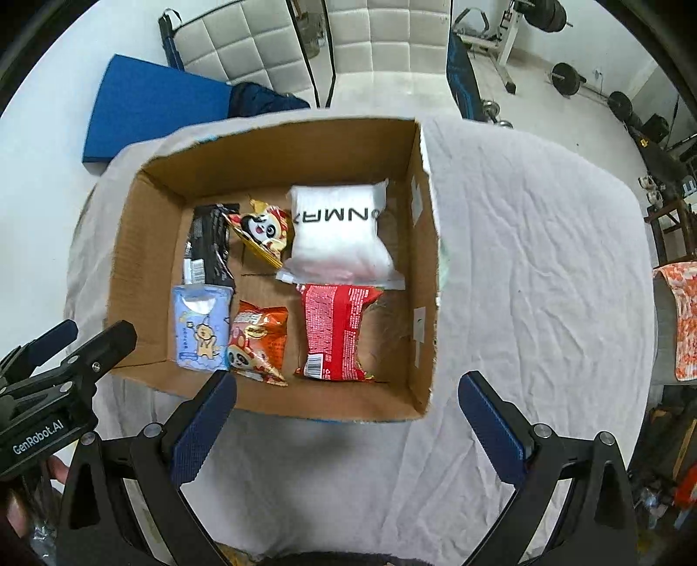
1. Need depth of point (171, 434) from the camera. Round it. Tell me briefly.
Measured from the camera, point (171, 434) is 6 centimeters away.
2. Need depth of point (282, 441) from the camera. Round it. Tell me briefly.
Measured from the camera, point (282, 441) is 28 centimeters away.
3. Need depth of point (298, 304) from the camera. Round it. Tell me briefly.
Measured from the camera, point (298, 304) is 30 centimeters away.
